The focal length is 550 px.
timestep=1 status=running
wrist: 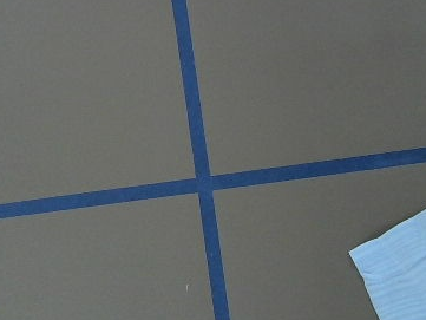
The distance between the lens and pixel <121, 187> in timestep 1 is 15 inches.
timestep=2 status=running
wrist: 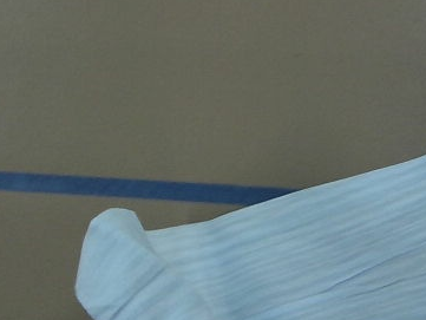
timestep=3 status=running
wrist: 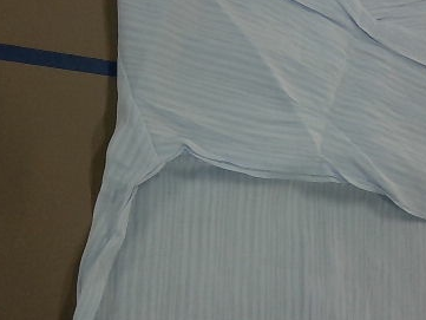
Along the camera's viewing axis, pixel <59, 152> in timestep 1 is 15 inches out.
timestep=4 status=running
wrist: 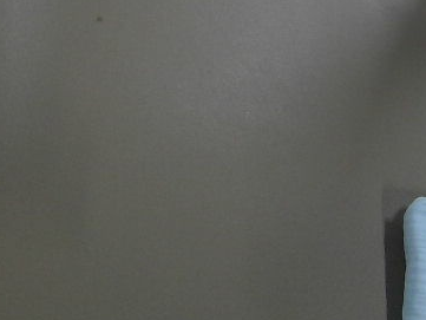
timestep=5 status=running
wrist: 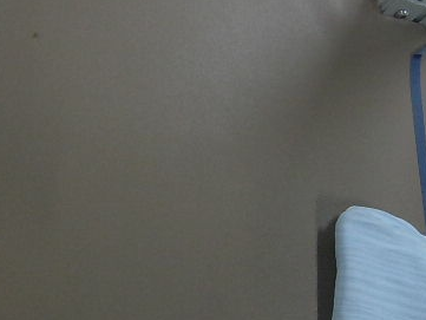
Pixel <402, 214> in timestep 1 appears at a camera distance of 15 inches.
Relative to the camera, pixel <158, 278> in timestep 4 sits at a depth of 11 inches.
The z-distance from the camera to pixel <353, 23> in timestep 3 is 16 inches.
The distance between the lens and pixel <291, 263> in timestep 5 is 13 inches.
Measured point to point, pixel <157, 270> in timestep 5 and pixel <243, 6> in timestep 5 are 8 inches apart.
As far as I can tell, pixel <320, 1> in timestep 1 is 15 inches from the camera.
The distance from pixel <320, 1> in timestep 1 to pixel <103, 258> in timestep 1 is 9 inches.
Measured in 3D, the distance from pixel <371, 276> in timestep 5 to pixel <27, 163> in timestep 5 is 8 inches.
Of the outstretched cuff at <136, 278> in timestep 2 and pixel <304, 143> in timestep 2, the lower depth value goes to the outstretched cuff at <136, 278> in timestep 2.
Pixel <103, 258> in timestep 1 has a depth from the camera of 15 inches.
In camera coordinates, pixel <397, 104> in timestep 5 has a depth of 16 inches.
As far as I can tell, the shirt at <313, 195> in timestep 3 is 14 inches from the camera.
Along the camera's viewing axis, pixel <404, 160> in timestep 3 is 15 inches out.
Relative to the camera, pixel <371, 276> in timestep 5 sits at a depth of 13 inches.
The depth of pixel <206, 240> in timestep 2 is 10 inches.
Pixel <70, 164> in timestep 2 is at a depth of 11 inches.
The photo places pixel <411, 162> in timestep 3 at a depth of 15 inches.
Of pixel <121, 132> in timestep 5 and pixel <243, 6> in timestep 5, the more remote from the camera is pixel <243, 6> in timestep 5.
